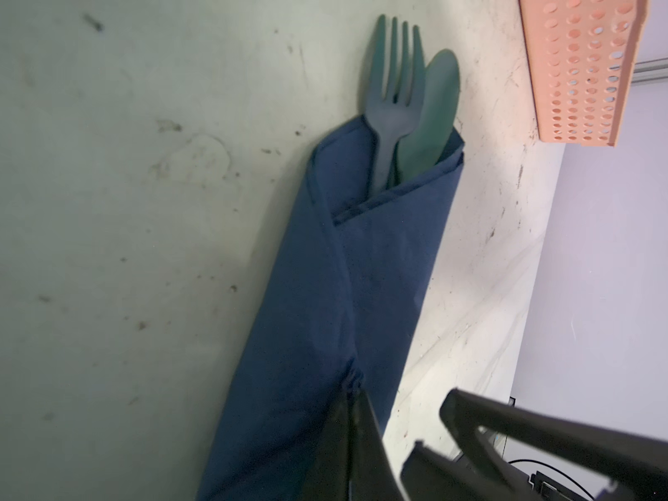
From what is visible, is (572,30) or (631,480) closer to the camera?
(631,480)

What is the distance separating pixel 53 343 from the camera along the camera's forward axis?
0.204 ft

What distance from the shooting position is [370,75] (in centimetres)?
10.9

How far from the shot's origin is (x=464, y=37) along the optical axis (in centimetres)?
16.8

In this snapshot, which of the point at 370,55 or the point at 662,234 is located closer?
the point at 370,55

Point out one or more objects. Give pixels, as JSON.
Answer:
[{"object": "paper napkin", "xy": [349, 268]}]

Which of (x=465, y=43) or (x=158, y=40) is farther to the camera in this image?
(x=465, y=43)

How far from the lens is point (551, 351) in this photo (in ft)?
1.961

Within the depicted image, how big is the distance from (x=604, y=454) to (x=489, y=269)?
226mm

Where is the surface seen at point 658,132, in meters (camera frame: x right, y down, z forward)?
(0.678, -0.230, 0.541)

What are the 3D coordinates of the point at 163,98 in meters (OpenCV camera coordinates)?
(-0.039, -0.033, 0.068)

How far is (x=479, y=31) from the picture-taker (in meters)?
0.183

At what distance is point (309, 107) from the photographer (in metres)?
0.095

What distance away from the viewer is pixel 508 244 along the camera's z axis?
1.128 feet

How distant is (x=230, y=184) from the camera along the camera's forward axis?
82 millimetres

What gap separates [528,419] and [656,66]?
0.864m

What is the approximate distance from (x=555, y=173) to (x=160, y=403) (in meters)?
0.724

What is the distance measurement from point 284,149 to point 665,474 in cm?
15.1
